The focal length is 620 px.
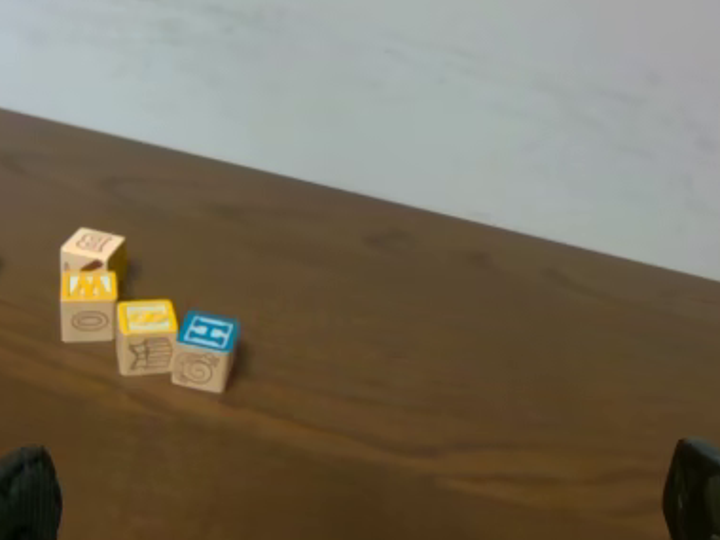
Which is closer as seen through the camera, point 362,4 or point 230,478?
point 230,478

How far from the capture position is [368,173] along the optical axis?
1.954 ft

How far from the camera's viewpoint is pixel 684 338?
1.647 feet

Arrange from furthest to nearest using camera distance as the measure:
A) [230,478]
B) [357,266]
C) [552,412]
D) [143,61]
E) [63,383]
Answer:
1. [143,61]
2. [357,266]
3. [552,412]
4. [63,383]
5. [230,478]

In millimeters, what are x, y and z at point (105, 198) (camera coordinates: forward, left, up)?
(489, 205, 58)

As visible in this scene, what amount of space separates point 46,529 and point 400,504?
233 mm

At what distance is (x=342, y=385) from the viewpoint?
1.194 ft

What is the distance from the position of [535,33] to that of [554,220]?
0.177 metres

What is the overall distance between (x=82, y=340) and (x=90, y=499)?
10.8 cm

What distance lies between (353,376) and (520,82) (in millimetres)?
318

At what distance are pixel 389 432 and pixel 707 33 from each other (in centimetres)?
43.0

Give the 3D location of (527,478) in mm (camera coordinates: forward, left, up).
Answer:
(334, -91, -113)

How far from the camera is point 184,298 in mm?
403

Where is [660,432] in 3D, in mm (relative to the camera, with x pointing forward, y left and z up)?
(392, -191, -104)

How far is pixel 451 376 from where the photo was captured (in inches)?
15.51

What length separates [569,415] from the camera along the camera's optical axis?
386mm

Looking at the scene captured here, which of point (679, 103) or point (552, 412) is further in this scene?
point (679, 103)

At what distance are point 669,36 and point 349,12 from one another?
269mm

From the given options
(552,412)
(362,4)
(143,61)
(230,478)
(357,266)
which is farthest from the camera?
(143,61)

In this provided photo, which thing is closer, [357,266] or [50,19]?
[357,266]

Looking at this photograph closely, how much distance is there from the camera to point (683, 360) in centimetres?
47.3

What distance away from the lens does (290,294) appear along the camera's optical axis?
43.2 centimetres

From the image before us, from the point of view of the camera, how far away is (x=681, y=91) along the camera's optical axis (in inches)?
21.01
